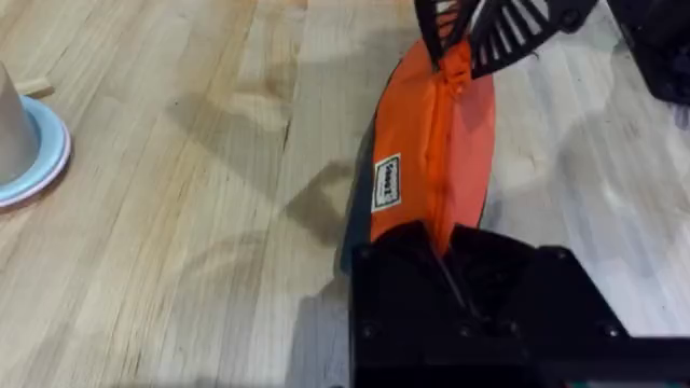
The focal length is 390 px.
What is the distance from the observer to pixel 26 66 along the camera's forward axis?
0.28 metres

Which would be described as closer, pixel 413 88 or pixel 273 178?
pixel 413 88

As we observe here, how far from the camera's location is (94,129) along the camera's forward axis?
26.4cm

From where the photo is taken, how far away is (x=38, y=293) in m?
0.21

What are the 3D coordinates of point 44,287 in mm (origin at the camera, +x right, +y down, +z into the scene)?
(-160, 48, 211)

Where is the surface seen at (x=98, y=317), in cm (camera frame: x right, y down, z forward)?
(-13.0, 6.4, 21.0)

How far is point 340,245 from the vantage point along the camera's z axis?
261 mm

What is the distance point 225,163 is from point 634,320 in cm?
31.1

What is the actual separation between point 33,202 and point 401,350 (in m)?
0.24

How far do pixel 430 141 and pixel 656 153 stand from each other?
313mm

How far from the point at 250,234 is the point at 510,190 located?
0.21 metres

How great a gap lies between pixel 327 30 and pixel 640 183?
318 millimetres

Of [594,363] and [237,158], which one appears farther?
[237,158]

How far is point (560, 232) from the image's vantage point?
30.6cm

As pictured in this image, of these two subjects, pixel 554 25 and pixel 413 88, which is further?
pixel 413 88

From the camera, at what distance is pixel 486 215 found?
11.77 inches

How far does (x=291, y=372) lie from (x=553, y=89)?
36.2 cm

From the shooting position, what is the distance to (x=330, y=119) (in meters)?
0.31

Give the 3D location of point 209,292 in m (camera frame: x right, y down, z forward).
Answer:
(-0.077, 0.055, 0.228)

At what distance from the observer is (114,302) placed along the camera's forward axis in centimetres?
21.5

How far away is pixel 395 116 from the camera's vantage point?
0.754ft

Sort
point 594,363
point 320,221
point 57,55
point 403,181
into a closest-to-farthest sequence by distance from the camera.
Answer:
point 594,363 → point 403,181 → point 320,221 → point 57,55

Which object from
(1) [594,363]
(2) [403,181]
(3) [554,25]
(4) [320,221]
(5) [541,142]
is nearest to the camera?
(1) [594,363]
